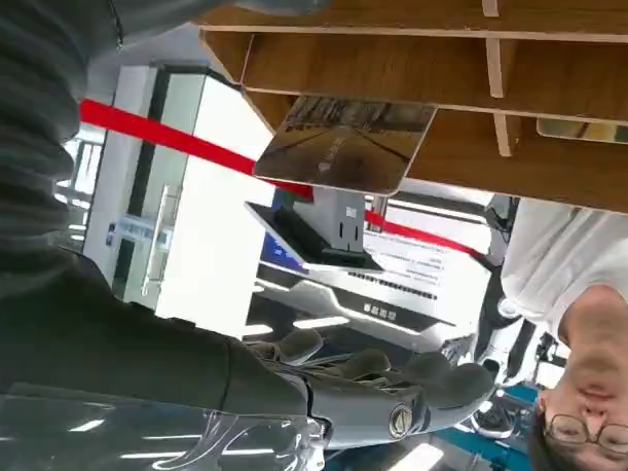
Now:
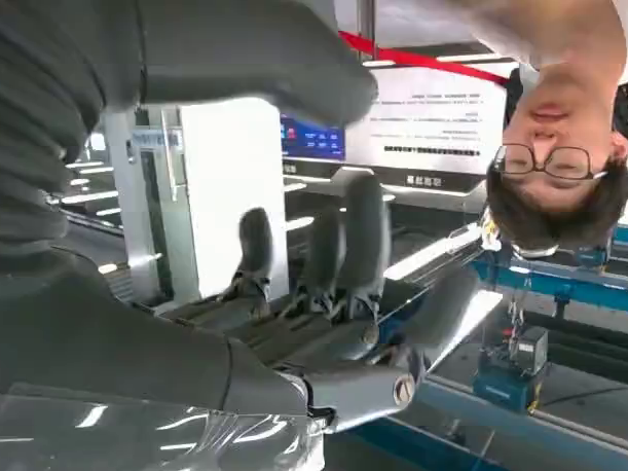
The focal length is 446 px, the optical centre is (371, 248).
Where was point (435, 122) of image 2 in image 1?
[400, 260]
